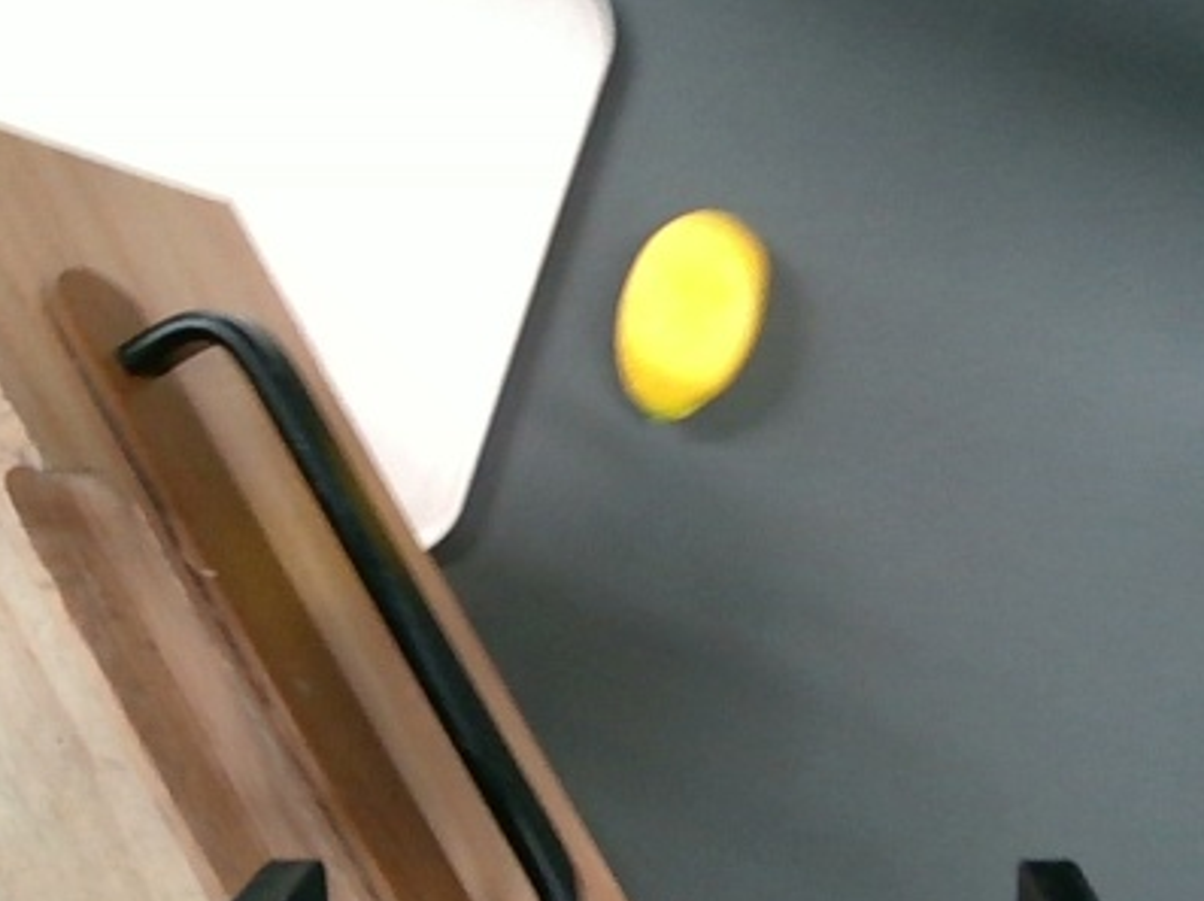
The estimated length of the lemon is 8.5 cm.
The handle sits 18.7 cm from the camera.
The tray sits 51.7 cm from the camera.
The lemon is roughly 5.8 cm across.
